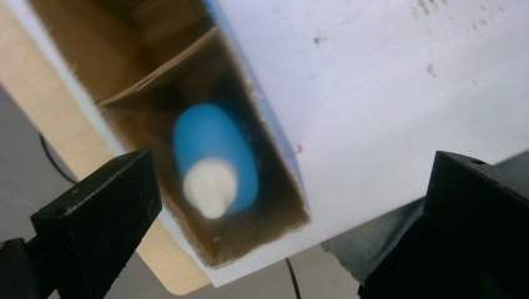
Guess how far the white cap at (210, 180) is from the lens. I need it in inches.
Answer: approx. 6.2 inches
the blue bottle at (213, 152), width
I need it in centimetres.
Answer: approx. 5.4 centimetres
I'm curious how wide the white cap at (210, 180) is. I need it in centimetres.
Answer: approx. 3.1 centimetres
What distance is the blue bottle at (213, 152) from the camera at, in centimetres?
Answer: approx. 18.1 centimetres
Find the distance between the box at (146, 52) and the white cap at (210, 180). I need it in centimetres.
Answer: approx. 21.7 centimetres
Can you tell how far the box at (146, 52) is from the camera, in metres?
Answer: approx. 0.301 metres
